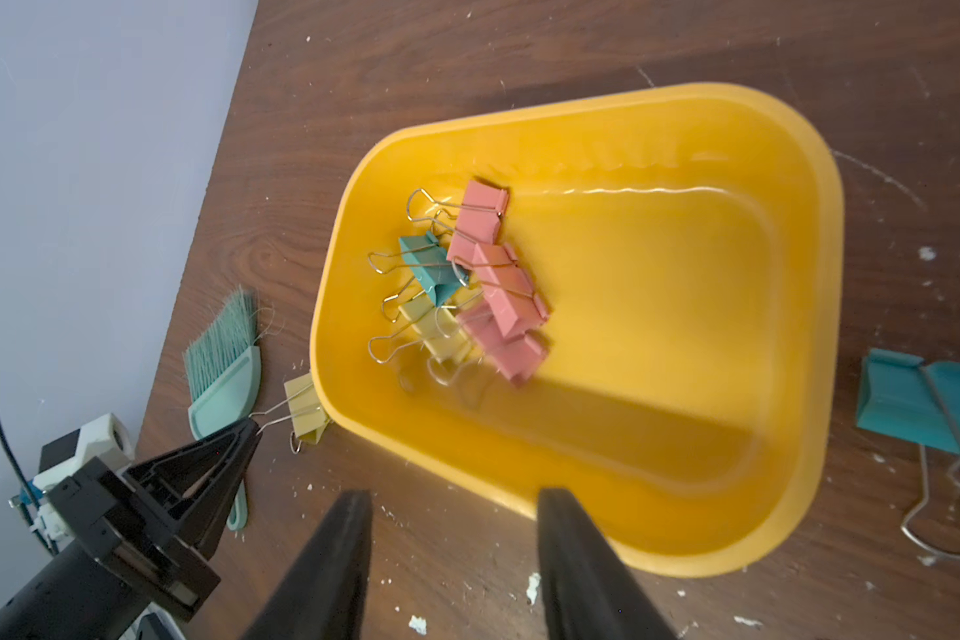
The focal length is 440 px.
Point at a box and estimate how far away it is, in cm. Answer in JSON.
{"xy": [834, 251], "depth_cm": 13.7}
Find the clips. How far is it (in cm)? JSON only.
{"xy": [429, 268], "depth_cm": 29.6}
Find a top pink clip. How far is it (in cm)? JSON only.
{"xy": [509, 284], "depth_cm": 25.8}
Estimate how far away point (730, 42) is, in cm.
23.5
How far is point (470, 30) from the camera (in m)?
0.357
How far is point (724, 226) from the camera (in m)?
0.213
